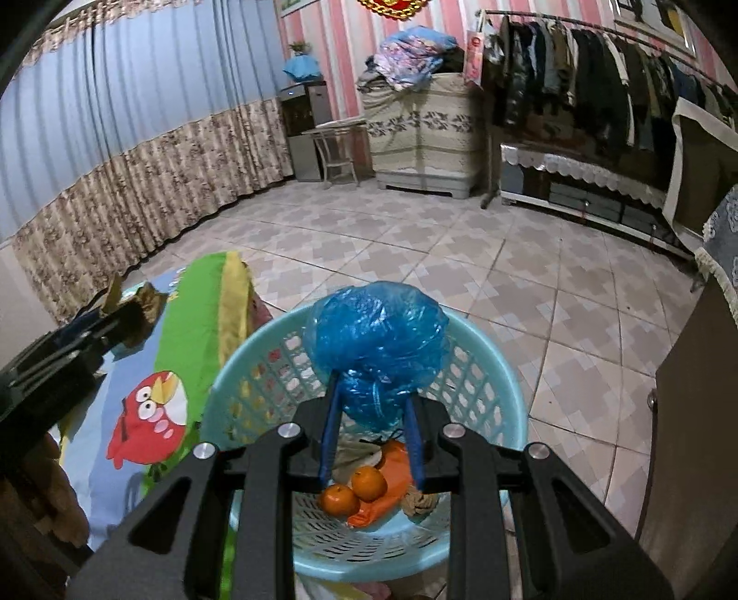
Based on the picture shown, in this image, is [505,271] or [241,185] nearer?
[505,271]

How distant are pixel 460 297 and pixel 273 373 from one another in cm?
87.6

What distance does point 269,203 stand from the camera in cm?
228.5

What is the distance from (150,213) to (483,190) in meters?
2.696

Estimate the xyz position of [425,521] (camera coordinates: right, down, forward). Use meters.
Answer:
(0.070, 0.277, 0.278)

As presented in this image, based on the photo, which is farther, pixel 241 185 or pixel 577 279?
pixel 241 185

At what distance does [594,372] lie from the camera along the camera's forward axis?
67.1 cm

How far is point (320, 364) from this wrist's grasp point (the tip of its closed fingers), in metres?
0.027

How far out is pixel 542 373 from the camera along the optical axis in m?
0.722

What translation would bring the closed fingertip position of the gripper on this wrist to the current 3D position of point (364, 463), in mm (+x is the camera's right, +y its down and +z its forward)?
(-9, 189, 225)

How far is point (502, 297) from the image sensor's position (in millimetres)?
994

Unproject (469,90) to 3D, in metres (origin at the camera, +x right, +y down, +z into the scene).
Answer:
(0.603, -1.279, 1.282)

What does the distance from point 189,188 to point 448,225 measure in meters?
2.194

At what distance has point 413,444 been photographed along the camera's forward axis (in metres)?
0.080

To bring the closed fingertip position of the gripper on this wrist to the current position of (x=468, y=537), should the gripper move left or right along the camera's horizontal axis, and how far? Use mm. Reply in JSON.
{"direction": "right", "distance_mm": 19}

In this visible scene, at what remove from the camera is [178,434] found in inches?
7.75

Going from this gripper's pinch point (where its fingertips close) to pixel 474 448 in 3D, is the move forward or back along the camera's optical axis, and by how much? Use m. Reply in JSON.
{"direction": "back", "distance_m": 0.062}

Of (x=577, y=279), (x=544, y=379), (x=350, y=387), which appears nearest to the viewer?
(x=350, y=387)

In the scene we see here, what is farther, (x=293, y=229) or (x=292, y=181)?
(x=292, y=181)

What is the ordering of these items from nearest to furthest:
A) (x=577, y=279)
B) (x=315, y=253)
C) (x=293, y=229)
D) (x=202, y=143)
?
(x=577, y=279), (x=315, y=253), (x=293, y=229), (x=202, y=143)

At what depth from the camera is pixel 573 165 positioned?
122.0cm

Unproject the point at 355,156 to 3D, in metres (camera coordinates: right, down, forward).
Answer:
(-0.128, -1.333, 2.352)

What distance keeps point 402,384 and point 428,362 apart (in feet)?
0.047

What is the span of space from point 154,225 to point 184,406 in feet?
8.023

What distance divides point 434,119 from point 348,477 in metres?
1.873

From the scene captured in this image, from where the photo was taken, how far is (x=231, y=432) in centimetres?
21.0

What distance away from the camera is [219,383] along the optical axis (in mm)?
216
